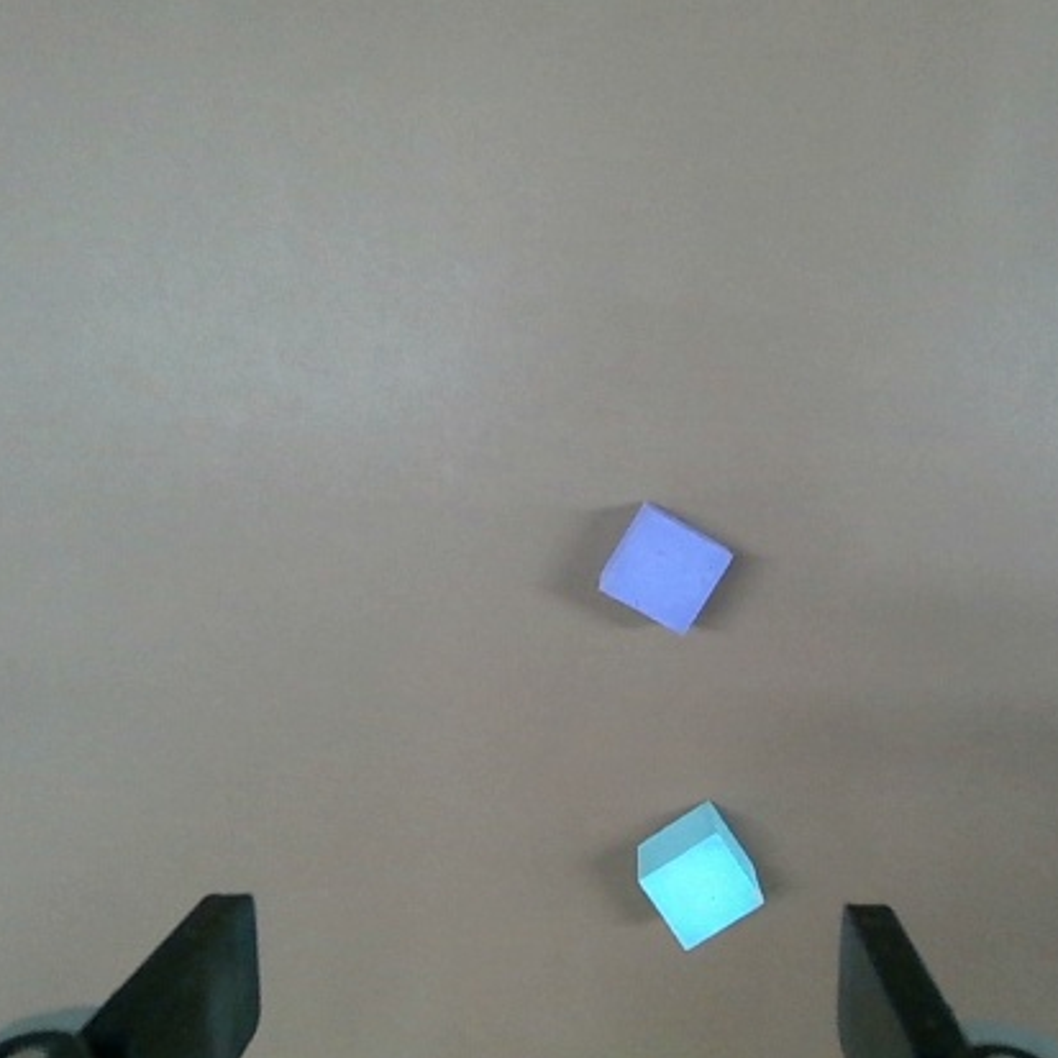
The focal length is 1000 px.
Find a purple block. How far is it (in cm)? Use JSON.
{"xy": [662, 572], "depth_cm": 61.6}
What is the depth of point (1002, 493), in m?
0.669
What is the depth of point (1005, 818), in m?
0.701
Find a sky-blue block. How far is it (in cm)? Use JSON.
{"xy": [700, 879], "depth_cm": 64.6}
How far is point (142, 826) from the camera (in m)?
0.701
